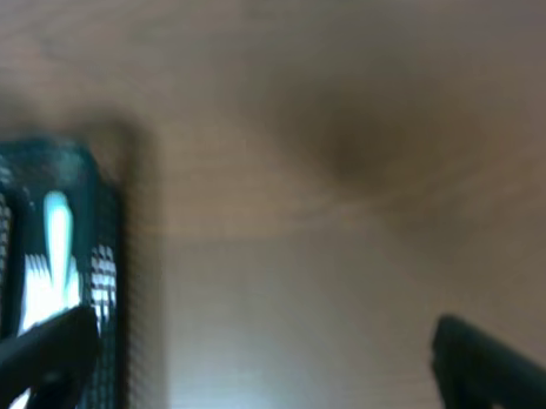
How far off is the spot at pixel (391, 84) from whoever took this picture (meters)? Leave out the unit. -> 0.376
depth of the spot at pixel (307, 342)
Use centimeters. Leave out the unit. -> 32.6
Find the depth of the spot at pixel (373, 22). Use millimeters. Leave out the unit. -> 393
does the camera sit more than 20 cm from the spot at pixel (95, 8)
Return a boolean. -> True
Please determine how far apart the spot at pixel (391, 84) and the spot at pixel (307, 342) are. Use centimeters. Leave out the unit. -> 25.6
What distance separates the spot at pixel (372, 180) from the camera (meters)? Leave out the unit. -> 0.354
